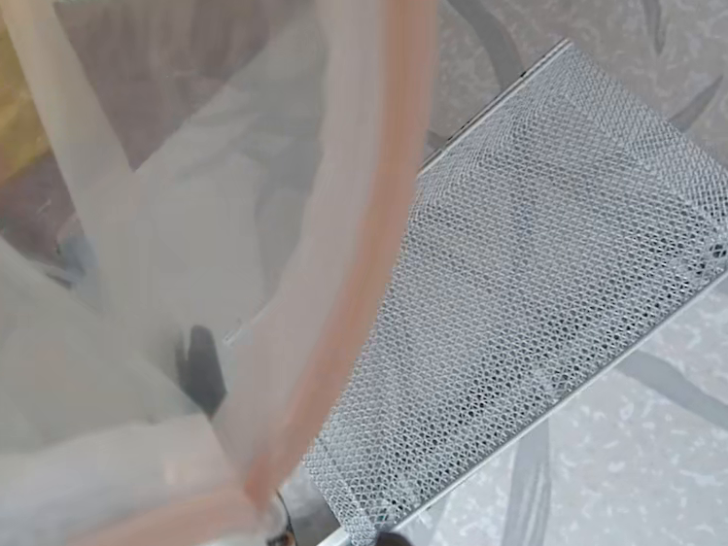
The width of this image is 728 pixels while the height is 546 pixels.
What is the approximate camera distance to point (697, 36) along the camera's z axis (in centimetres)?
63.8

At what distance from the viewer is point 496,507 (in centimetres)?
60.5

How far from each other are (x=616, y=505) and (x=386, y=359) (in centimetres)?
19.4

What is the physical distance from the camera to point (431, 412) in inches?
23.88

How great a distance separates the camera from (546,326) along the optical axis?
1.964 feet

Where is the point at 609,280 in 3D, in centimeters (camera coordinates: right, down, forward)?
(18.1, 0.1, 58.8)

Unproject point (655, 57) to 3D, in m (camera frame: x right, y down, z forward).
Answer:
(0.241, -0.180, 0.641)

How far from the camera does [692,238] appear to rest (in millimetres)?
572

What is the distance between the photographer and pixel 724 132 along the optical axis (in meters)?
0.627

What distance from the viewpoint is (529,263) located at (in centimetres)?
61.7

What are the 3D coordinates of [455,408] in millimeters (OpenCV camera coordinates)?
(66, 103, 603)

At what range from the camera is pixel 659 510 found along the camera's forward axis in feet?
1.938

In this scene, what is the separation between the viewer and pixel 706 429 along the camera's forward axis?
595 mm
